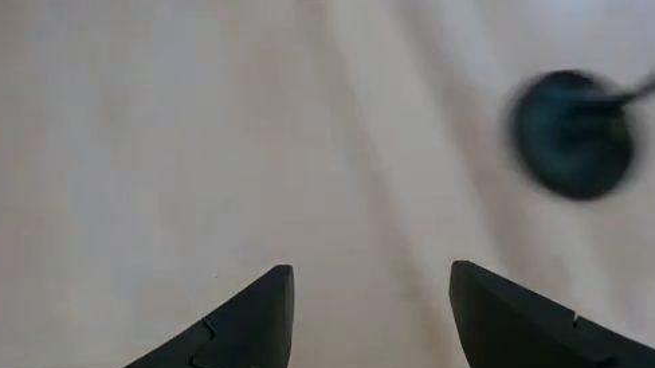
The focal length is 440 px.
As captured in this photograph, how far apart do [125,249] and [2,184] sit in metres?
0.065

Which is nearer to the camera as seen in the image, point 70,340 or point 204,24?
point 70,340

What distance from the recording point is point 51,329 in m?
0.181

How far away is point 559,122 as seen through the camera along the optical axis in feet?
0.767

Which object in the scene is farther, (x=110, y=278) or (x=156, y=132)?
(x=156, y=132)

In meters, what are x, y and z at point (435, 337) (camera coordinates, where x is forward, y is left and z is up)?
(0.195, -0.049, -0.070)

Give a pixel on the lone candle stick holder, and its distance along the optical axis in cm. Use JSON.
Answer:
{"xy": [573, 133], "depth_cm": 23.3}

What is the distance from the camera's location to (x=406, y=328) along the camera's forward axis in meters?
0.195

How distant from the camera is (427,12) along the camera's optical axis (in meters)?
0.249

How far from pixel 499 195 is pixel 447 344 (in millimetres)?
79

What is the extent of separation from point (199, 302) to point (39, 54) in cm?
14.9

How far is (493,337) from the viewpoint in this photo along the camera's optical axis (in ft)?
0.269

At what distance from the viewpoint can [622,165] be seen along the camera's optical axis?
23.1 cm

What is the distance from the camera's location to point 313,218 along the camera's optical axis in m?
0.206

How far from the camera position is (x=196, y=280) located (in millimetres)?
193

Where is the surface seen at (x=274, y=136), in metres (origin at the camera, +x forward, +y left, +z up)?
(0.217, 0.026, 0.024)

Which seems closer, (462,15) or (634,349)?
(634,349)

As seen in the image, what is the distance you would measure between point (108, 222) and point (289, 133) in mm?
94
